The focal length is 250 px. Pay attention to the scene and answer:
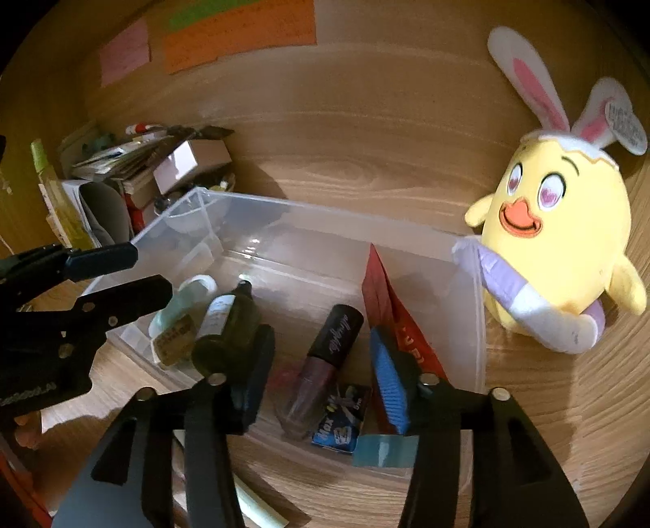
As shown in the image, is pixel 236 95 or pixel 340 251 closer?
pixel 340 251

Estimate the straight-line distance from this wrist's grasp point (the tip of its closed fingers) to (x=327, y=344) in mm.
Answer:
31

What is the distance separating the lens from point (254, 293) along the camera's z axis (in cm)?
22.8

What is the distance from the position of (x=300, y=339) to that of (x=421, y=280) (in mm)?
112

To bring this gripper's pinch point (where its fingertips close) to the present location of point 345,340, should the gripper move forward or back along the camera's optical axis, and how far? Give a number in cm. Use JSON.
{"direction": "forward", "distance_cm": 3.2}

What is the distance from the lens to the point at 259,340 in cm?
10.2

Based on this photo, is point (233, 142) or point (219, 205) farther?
point (233, 142)

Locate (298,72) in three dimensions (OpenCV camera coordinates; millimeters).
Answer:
(-22, -204, 201)

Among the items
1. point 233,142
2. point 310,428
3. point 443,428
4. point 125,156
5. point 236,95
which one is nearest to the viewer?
point 443,428

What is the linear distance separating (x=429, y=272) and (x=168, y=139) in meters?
0.302

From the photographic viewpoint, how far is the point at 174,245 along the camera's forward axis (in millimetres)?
211

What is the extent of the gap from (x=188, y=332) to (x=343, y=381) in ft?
0.382

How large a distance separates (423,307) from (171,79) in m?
0.408

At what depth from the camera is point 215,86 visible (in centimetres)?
22.3

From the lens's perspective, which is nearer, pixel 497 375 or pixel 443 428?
pixel 443 428

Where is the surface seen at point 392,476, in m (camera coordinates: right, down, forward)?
(0.046, 0.132, 0.115)

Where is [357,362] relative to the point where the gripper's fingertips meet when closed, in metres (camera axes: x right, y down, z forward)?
(0.026, 0.031, 0.045)

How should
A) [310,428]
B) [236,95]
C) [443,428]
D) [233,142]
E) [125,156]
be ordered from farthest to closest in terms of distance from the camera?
[233,142], [236,95], [125,156], [310,428], [443,428]

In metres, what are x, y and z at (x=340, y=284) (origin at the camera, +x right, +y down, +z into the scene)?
(0.019, 0.013, 0.232)

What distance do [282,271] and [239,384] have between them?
0.174 meters

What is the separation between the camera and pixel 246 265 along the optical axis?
9.99 inches

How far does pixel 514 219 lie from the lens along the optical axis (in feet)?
0.471

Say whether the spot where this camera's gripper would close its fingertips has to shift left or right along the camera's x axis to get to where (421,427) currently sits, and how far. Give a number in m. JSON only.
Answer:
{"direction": "right", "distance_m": 0.028}

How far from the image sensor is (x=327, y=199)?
11.88 inches

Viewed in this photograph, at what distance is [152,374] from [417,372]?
20.0 cm

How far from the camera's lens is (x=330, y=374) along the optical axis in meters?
0.148

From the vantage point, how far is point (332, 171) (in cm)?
27.6
